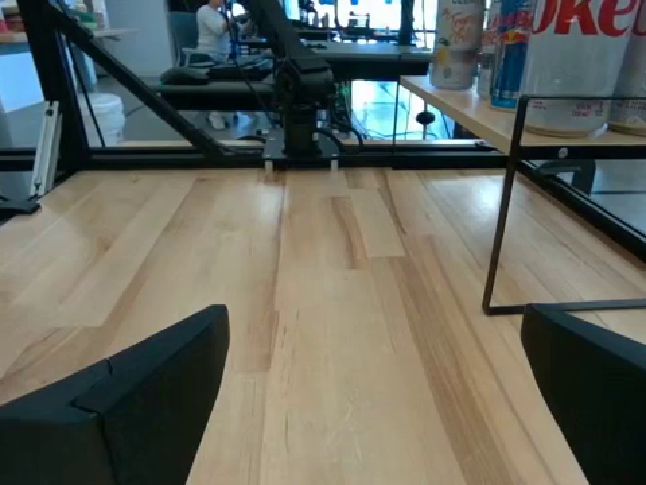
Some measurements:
[request] Is it the case that the spot at pixel column 436, row 446 is closer to the camera than the spot at pixel column 639, row 443? Yes or no?
[reply] No
[request] Is it the case that the spot at pixel column 389, row 243 is closer to the camera than the spot at pixel column 106, row 365? Yes or no?
[reply] No
[request] Is it the case that the spot at pixel column 380, row 450 is closer to the camera than the spot at pixel column 608, row 379? Yes or no?
[reply] No
[request] What's the depth of the spot at pixel column 295, row 431 in this frame in millimeters?
[reply] 284 mm
[request] Measure how far the spot at pixel column 608, row 379 and the spot at pixel column 436, row 446 are from each other. (Unit: millimeters)
[reply] 226 mm
[request] What is the direct line distance between the spot at pixel column 639, row 443 and the spot at pixel column 380, row 450 in millimeters?
[reply] 226 mm
